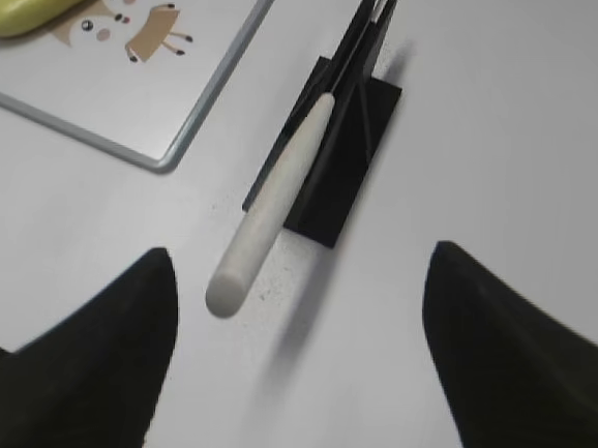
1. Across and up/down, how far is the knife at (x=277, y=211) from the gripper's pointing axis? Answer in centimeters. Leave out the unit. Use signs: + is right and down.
(-1.1, 4.1)
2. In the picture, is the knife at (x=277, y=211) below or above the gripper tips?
above
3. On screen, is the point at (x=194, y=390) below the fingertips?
yes
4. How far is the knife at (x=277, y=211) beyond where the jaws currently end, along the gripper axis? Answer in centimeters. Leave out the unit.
11.6
